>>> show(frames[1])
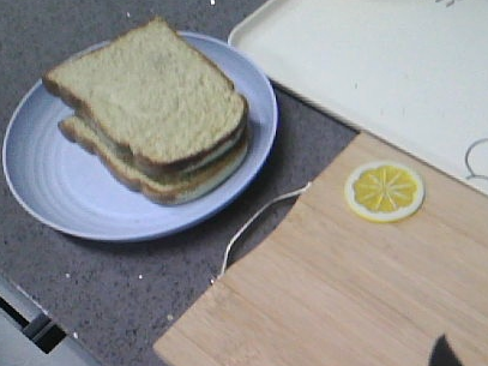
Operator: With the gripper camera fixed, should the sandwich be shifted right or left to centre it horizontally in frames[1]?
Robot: right
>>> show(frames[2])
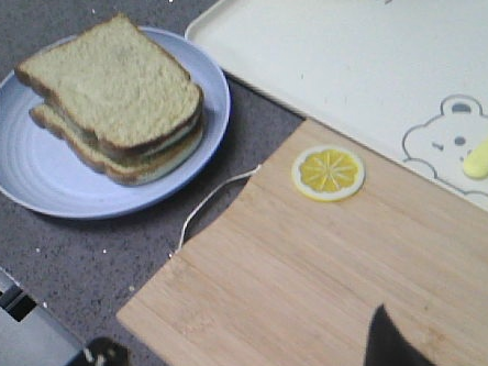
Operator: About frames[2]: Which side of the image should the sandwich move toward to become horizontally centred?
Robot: right
